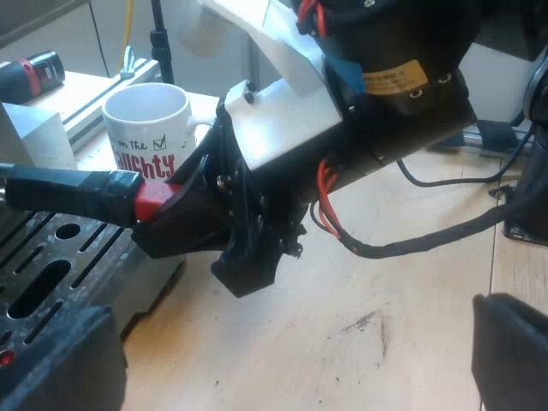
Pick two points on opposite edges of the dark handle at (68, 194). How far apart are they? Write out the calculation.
True span ≈ 2.5 cm
Endpoints: (65, 214), (72, 170)
Span in the image = √((72 - 65)² + (214 - 170)²) = 45 px
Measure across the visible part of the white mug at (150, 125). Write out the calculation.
True span ≈ 9.6 cm
Endpoints: (116, 163), (182, 90)
Span in the image = √((182 - 116)² + (163 - 90)²) = 98 px
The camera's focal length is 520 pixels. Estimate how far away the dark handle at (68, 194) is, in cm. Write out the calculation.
Distance = focal length · true span / span in the image = 520 · 2.5 / 45 = 28.9 cm
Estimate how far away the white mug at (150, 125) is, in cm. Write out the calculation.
Distance = focal length · true span / span in the image = 520 · 9.6 / 98 = 50.9 cm
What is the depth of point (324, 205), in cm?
25.4
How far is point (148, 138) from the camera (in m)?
0.47
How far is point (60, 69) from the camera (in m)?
0.72
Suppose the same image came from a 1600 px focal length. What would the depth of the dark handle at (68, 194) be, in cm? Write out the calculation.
Distance = focal length · true span / span in the image = 1600 · 2.5 / 45 = 88.9 cm
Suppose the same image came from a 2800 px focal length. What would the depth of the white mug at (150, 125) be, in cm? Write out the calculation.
Distance = focal length · true span / span in the image = 2800 · 9.6 / 98 = 274.3 cm
